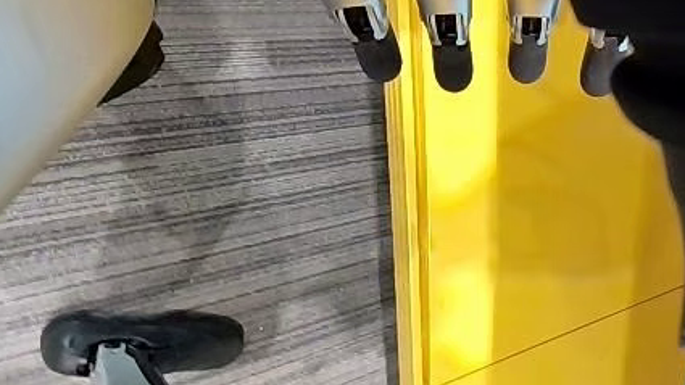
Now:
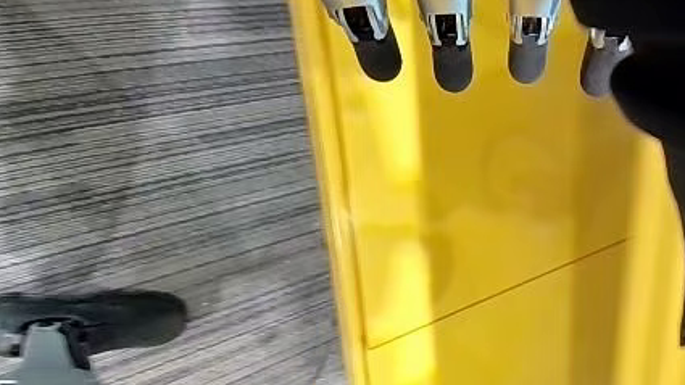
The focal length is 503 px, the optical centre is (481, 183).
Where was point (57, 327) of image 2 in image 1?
[124, 349]
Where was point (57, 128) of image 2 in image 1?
[139, 150]
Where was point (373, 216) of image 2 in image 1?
[446, 253]
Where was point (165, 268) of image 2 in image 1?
[227, 291]
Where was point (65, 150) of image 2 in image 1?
[144, 173]
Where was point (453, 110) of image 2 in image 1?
[530, 151]
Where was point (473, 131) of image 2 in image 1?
[546, 172]
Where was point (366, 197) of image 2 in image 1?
[442, 234]
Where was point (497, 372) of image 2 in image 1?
out of view
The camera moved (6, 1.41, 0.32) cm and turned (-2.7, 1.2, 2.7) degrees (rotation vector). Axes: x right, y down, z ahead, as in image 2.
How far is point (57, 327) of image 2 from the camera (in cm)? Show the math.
Same point in image 1: (124, 349)
Lens distortion: small
Corrected for the turn = (124, 349) rotated by (2.7, -1.2, -2.7) degrees = (121, 342)
Parallax in x = 121 - 57 = 64 px
Pixels from centre = 121 - 481 = -360 px
Depth = (focal length × move right - pixels from centre × move ahead) / parallax = (503 × 6 - (-360) × 0.32) / 64 = (3018 - (-115.2)) / 64 = 3133.2 / 64 = 49.0 cm
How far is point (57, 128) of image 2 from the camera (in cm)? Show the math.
Same point in image 1: (139, 150)
Lens distortion: small
Corrected for the turn = (139, 150) rotated by (2.7, -1.2, -2.7) degrees = (120, 142)
Parallax in x = 120 - 57 = 63 px
Pixels from centre = 120 - 481 = -361 px
Depth = (focal length × move right - pixels from centre × move ahead) / parallax = (503 × 6 - (-361) × 0.32) / 63 = (3018 - (-115.52)) / 63 = 3133.52 / 63 = 49.7 cm
